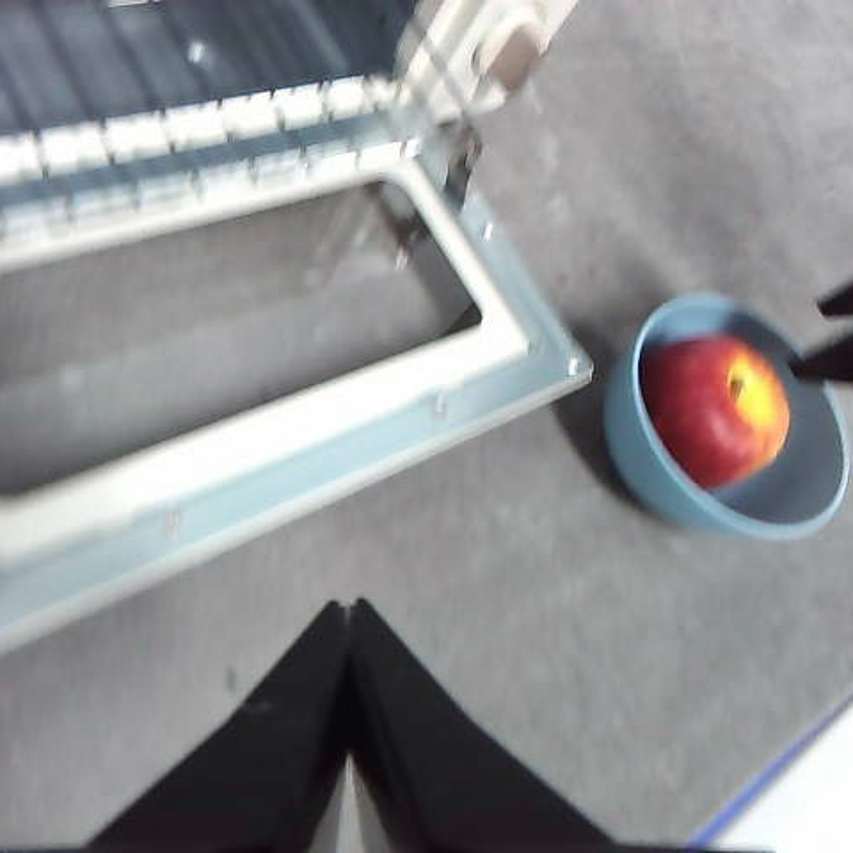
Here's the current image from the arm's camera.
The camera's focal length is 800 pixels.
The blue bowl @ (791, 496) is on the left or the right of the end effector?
Right.
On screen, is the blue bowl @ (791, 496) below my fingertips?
No.
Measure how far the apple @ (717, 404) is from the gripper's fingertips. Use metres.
~0.303 m.
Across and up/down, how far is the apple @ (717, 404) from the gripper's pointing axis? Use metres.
Right: 0.168 m, down: 0.049 m.
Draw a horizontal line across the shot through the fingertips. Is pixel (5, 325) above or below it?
Above.
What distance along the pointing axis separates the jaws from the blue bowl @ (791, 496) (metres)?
~0.255 m.
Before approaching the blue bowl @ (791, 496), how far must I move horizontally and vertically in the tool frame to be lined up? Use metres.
Right: 0.215 m, down: 0.100 m.
